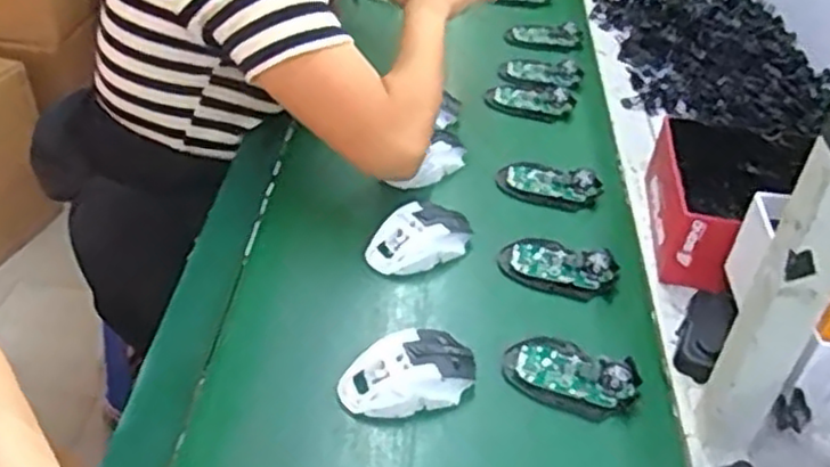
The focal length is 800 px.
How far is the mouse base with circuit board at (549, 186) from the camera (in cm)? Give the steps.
Endpoints: (495, 180), (603, 192)
Real span ≈ 12.3 cm
Apparent span = √((603 - 495)² + (192 - 180)²) = 109 px
Depth = focal length · real span / apparent span = 800 · 12.3 / 109 = 90.3 cm
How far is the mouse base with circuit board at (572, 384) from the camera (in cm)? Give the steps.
Endpoints: (502, 360), (639, 395)
Real span ≈ 12.4 cm
Apparent span = √((639 - 502)² + (395 - 360)²) = 141 px
Depth = focal length · real span / apparent span = 800 · 12.4 / 141 = 70.4 cm
